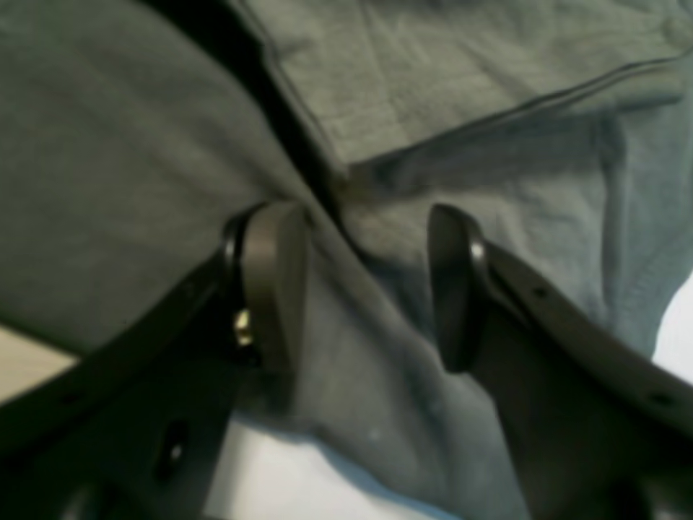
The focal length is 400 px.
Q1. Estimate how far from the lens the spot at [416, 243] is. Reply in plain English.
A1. From the look of it, the spot at [416, 243] is 4.6 in from the camera.

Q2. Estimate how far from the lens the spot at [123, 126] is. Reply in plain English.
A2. From the look of it, the spot at [123, 126] is 3.6 in from the camera.

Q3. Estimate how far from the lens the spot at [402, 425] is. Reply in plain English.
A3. From the look of it, the spot at [402, 425] is 4.9 in from the camera.

